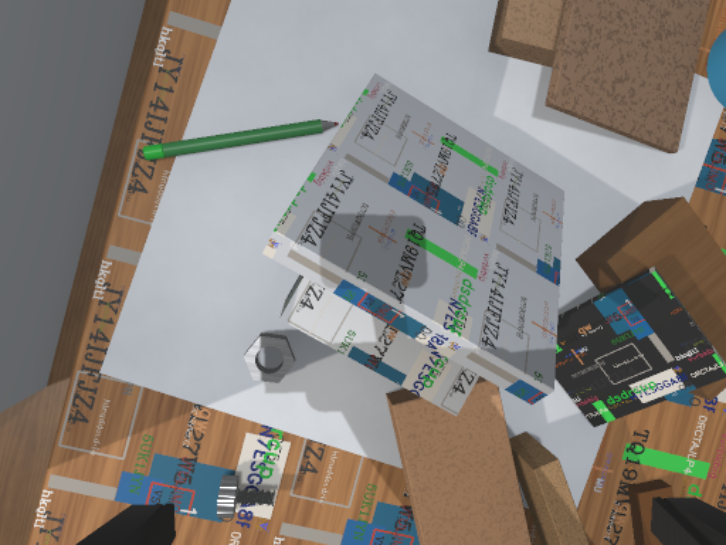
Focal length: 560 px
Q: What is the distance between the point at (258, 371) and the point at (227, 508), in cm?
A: 9.8
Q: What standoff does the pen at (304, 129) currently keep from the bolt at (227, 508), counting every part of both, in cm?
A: 23.3
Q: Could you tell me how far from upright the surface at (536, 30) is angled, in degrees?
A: 90
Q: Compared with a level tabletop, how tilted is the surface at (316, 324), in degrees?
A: 0
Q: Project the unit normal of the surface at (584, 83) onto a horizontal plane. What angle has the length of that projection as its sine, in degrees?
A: 18
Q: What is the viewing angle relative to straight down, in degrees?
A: 7
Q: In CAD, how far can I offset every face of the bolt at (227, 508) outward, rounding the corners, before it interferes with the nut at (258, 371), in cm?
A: 7.3
